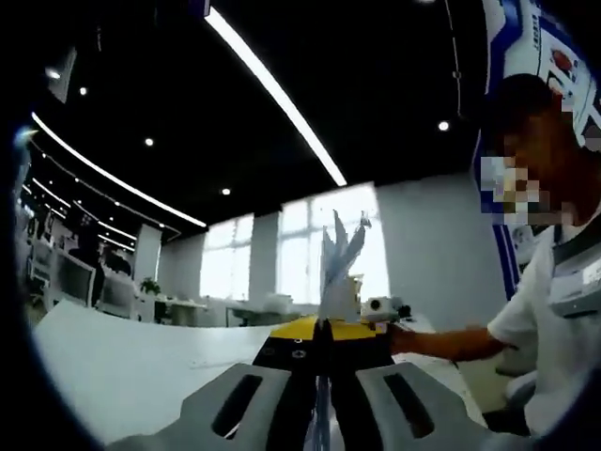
### Can you see whether the spot at 197,217 or the spot at 470,223 is farther from the camera?
the spot at 197,217

### Tell which is farther away: the spot at 300,215 or the spot at 434,366.
the spot at 300,215

### At what distance from the camera does the spot at 269,230 appear in cm? A rough figure will do. Write numbers in words.
three hundred fifty-six centimetres

### Along the viewing direction, how far away is the spot at 206,341 in cm? A rough figure will do. Write numbers in words.
sixty-two centimetres

### i need the depth for the spot at 461,217
[cm] A rough figure will do. Write numbers in words.
two hundred twenty centimetres

### For the log: distance between the spot at 434,366 and the spot at 269,230 in cm? A rough figure will do. Write numbers in words.
three hundred forty-four centimetres

### In the actual world, the spot at 470,223 is how far from the spot at 461,217 in cm? A rough figure will do. Write numbers in words.
fifteen centimetres

